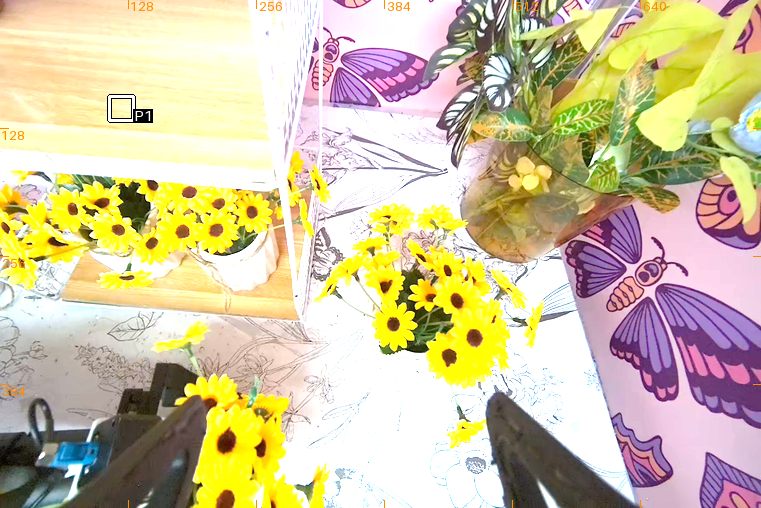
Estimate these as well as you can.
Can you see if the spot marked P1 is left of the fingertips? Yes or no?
Yes.
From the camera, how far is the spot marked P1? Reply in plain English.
The distance from the camera to the spot marked P1 comes out to 6 inches.
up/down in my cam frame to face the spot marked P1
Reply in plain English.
Seen from the hand camera, aiming at the spot marked P1 calls for a shift up.
